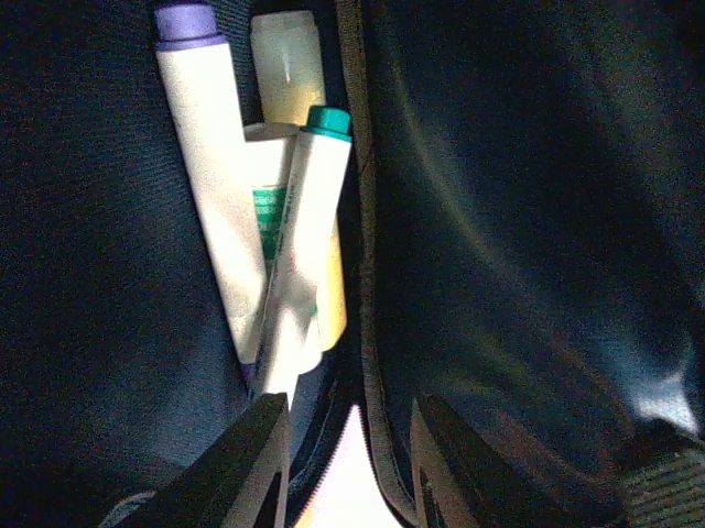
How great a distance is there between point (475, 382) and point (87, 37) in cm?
11.7

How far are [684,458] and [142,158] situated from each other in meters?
0.11

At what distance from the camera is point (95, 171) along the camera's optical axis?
0.07 metres

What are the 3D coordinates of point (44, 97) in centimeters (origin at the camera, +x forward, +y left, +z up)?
(6.1, 4.4, 2.4)

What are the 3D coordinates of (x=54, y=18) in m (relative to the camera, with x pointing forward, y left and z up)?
(0.063, 0.043, 0.037)

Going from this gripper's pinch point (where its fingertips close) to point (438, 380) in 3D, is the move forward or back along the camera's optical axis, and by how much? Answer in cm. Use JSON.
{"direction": "forward", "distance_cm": 3.9}

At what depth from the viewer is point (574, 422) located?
98 millimetres

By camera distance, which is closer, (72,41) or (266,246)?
(72,41)

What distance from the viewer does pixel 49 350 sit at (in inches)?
2.59

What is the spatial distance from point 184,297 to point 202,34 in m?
0.05

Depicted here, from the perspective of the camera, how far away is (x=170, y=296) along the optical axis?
9.1 centimetres

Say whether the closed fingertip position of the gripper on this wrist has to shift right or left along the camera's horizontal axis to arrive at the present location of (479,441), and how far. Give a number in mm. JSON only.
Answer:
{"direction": "right", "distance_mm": 20}

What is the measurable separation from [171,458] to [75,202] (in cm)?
6.1

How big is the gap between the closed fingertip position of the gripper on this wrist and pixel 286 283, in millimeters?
35

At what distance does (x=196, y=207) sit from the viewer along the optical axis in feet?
0.30

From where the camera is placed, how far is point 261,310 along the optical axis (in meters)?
0.11

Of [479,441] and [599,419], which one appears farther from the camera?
[599,419]

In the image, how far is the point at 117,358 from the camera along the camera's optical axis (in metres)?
0.08

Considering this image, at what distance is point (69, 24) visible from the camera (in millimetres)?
64

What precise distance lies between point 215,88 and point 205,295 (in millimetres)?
47

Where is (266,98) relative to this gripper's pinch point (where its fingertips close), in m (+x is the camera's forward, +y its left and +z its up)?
(0.012, 0.021, 0.076)

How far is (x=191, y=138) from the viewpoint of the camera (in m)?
0.08

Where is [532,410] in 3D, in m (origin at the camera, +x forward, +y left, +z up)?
(0.108, -0.047, -0.037)

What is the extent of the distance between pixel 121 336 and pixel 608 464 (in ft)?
0.32
